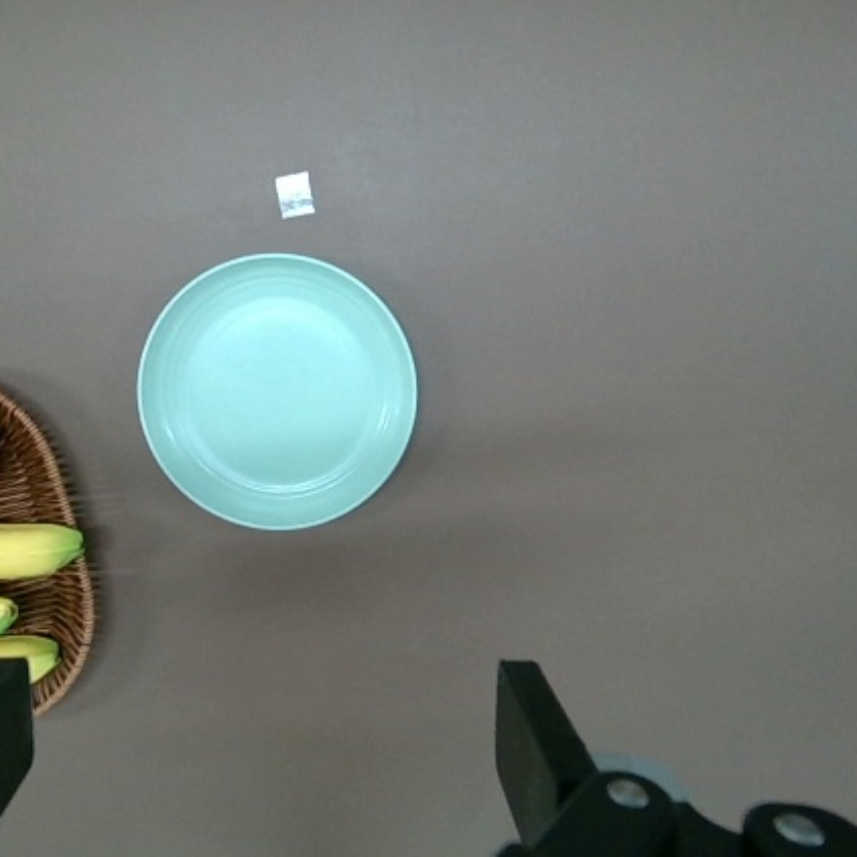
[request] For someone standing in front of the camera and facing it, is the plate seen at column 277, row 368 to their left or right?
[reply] Right
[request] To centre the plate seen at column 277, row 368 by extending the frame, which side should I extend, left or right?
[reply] Left
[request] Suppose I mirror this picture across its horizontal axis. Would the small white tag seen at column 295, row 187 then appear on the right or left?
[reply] Left
